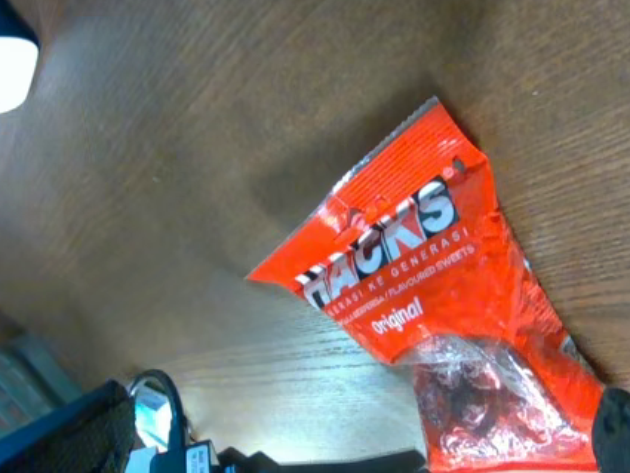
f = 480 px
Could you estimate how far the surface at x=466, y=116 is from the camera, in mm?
Around 171 mm.

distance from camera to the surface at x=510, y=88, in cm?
Around 15.7 cm.

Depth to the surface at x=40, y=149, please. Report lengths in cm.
Around 40.4 cm.

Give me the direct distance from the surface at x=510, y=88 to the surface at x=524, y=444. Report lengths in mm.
Around 149 mm.

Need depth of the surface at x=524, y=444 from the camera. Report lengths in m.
Around 0.200 m.

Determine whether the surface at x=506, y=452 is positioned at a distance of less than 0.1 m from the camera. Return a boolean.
False

